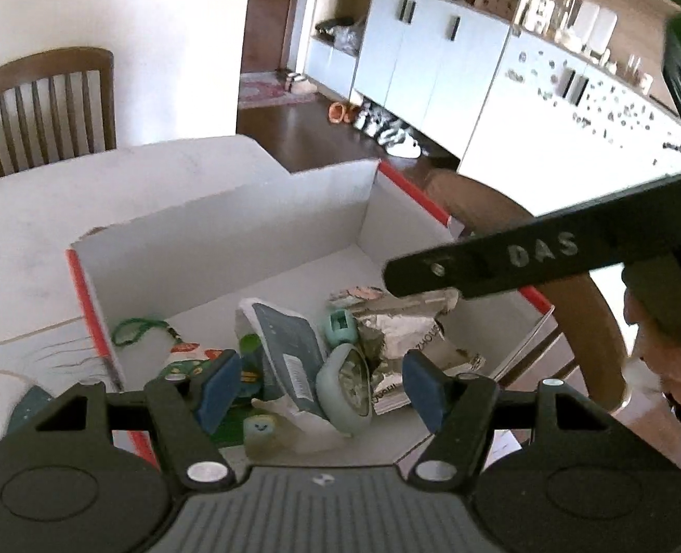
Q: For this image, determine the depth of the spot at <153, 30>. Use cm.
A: Looks like 87.5 centimetres.
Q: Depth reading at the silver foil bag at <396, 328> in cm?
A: The silver foil bag at <396, 328> sits about 29.1 centimetres away.
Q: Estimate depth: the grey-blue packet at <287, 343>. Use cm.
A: Approximately 25.4 centimetres.
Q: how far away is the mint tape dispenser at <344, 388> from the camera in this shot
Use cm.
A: Estimated at 25.2 centimetres.
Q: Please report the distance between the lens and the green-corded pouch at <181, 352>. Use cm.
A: 25.1 centimetres.
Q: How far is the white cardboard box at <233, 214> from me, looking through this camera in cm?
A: 28.9 centimetres or so.
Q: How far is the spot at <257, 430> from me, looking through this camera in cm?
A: It's about 21.6 centimetres away.
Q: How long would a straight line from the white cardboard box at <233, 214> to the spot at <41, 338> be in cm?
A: Around 20.6 centimetres, point to point.
